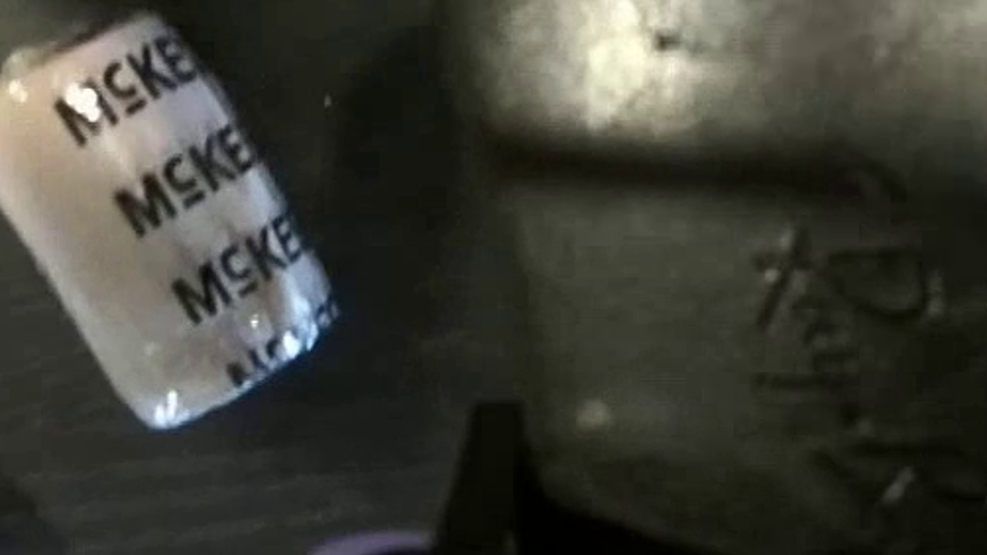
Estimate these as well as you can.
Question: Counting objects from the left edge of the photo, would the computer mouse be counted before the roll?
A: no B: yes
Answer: A

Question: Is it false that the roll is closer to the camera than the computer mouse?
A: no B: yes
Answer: B

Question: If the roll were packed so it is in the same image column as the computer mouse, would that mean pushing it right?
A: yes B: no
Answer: A

